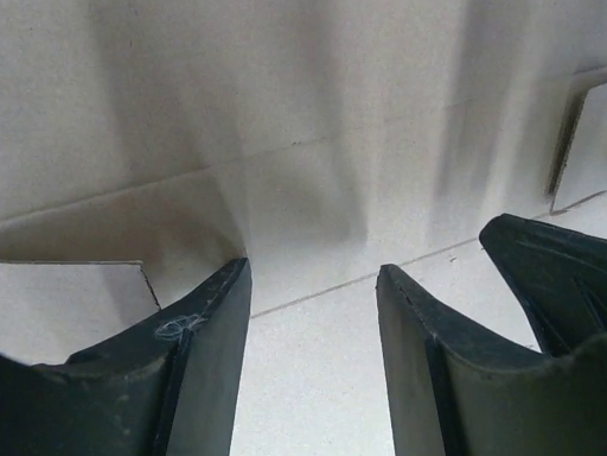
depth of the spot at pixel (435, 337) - 8.4 centimetres
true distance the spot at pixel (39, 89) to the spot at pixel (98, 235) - 4.0 centimetres
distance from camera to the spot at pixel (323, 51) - 12.0 centimetres
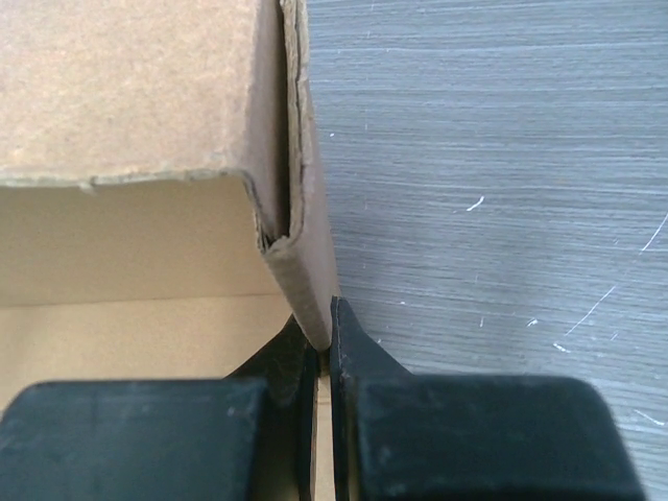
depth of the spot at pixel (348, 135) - 26.6 centimetres
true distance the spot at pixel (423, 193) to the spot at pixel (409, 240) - 3.0 centimetres
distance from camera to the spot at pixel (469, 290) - 22.6 centimetres
